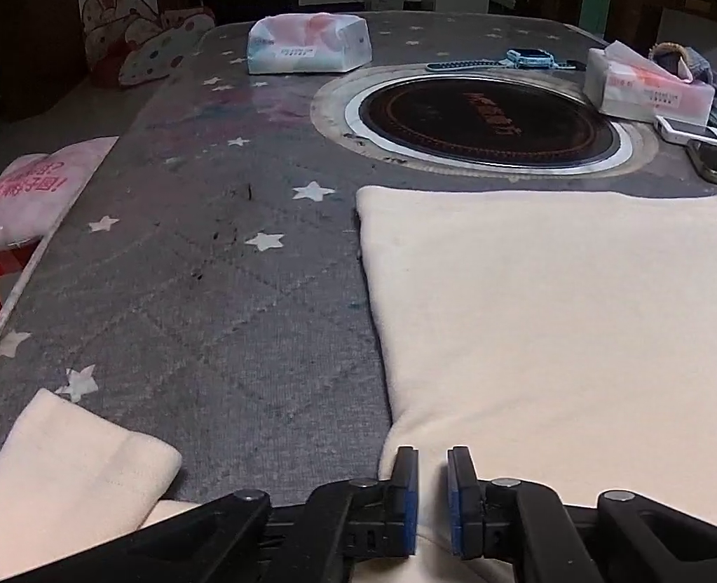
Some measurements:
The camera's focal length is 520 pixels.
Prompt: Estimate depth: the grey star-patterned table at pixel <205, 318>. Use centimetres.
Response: 23.7 centimetres

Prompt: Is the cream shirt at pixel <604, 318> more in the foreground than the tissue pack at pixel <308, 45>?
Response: yes

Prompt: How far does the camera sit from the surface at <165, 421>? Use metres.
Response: 0.191 metres

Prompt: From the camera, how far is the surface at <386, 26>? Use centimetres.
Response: 78.4 centimetres

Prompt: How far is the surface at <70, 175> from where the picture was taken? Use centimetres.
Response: 76.0 centimetres

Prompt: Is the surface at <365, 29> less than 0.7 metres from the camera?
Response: yes

